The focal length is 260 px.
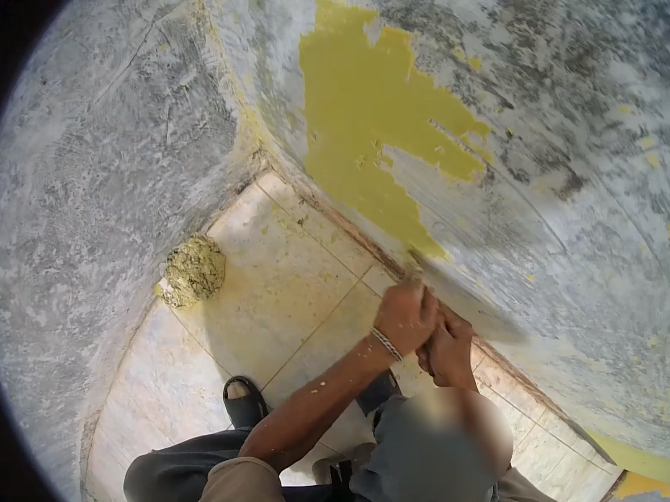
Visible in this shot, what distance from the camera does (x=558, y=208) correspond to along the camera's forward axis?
10.8 centimetres

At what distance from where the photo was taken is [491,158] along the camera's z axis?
0.418 feet

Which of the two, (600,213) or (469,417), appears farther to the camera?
(469,417)

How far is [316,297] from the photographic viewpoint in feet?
1.904

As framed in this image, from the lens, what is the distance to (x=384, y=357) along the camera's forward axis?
30.0 cm

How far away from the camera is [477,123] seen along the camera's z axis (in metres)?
0.115

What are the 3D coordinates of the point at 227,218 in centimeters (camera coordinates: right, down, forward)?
(-27.1, -7.9, 60.5)

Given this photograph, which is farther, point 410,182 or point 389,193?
point 389,193

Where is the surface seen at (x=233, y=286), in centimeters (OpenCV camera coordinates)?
(-24.8, 8.4, 58.6)

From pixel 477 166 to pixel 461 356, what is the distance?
25.0cm

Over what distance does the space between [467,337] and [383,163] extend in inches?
9.65

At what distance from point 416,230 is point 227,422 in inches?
26.49

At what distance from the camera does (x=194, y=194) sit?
46.5cm

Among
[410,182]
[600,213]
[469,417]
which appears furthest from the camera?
[469,417]

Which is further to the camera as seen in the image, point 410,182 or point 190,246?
point 190,246

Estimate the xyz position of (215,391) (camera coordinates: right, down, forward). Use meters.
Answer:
(-0.326, 0.360, 0.547)

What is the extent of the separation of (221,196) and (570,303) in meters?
0.646

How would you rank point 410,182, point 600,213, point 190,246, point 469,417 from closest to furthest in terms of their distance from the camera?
point 600,213, point 410,182, point 469,417, point 190,246

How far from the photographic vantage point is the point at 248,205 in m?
0.609

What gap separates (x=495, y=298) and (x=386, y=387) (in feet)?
1.179

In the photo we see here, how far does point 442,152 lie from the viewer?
0.159m

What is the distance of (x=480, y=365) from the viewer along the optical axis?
0.559 m

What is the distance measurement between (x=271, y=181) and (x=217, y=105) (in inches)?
11.45
